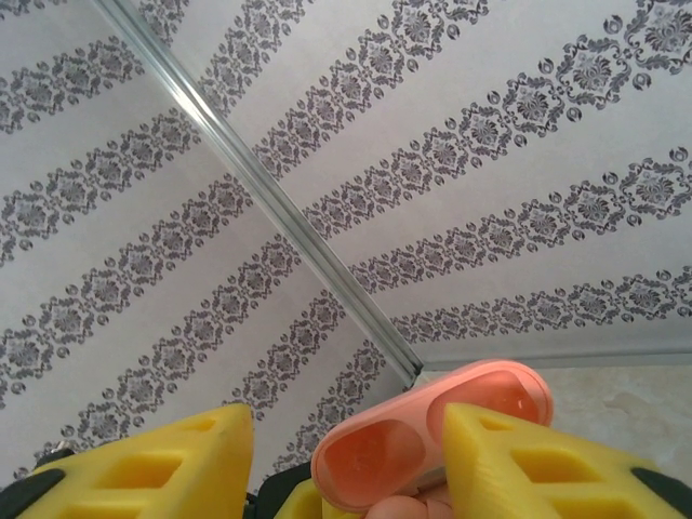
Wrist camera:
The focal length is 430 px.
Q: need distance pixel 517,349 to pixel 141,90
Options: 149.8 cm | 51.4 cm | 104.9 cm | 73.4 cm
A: 73.4 cm
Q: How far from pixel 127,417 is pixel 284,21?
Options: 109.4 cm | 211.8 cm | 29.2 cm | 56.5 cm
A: 56.5 cm
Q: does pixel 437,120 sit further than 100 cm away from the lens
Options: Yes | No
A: No
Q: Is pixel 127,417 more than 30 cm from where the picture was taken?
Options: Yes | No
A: Yes
